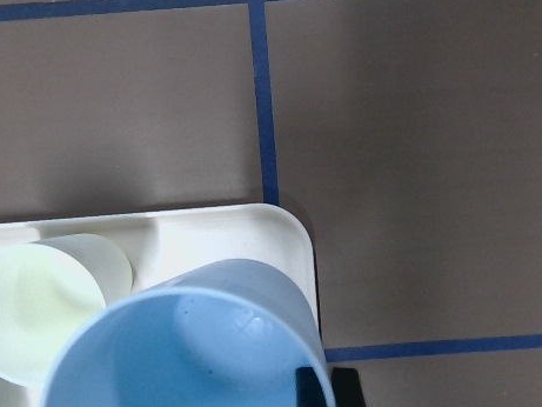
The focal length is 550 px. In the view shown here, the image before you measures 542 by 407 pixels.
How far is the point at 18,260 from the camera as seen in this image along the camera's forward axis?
0.310 m

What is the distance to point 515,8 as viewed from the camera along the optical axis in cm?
33.5

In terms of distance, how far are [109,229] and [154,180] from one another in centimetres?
4.3

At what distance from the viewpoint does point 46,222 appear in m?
0.357

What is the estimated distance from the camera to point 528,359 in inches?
14.45

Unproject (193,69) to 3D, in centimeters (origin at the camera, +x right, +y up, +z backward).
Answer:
(-4.9, 8.4, -34.6)

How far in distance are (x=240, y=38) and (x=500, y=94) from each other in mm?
169

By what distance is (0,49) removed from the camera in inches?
13.70

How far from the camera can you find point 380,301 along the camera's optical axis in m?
0.364

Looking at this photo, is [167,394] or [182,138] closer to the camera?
[167,394]

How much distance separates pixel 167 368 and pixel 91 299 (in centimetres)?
18.7

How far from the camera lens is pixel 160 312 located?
7.67 inches

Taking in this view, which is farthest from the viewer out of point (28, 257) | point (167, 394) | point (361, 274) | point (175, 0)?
point (361, 274)

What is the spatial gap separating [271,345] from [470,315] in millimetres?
210

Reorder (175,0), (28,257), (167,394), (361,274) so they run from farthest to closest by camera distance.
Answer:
(361,274), (175,0), (28,257), (167,394)

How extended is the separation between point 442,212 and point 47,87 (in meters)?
0.266

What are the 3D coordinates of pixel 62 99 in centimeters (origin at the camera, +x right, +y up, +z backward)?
(-13.2, 6.6, -35.1)

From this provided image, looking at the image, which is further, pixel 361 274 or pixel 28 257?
pixel 361 274

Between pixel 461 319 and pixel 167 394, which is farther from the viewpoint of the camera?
pixel 461 319

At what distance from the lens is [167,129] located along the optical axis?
352mm

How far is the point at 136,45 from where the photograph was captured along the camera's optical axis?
1.133ft

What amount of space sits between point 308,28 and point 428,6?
7.6 cm

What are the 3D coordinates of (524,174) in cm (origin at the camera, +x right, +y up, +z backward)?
(16.5, 1.9, -34.9)
